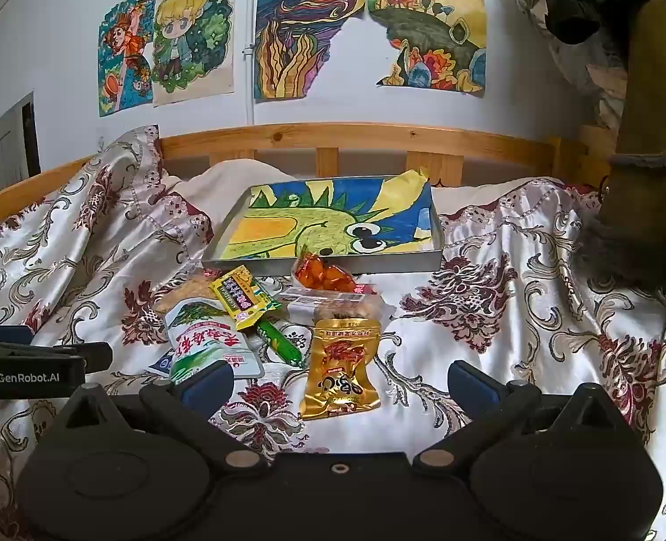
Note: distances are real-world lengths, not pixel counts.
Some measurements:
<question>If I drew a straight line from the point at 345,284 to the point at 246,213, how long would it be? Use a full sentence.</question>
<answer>The 3D distance between the point at 345,284 and the point at 246,213 comes to 33.4 cm.</answer>
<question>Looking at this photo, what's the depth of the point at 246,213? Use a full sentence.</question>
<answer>Along the camera's viewing axis, the point at 246,213 is 63.5 cm out.</answer>
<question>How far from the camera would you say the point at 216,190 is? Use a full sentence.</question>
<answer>From the viewpoint of this photo, the point at 216,190 is 63.7 cm away.</answer>
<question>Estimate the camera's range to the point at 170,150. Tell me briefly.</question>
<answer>The scene depth at the point at 170,150 is 72.6 cm.</answer>
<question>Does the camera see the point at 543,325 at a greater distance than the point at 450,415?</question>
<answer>Yes.</answer>
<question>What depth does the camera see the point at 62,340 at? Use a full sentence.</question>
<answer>The range from the camera to the point at 62,340 is 28.7 cm.</answer>
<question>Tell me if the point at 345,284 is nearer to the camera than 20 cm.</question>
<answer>No.</answer>
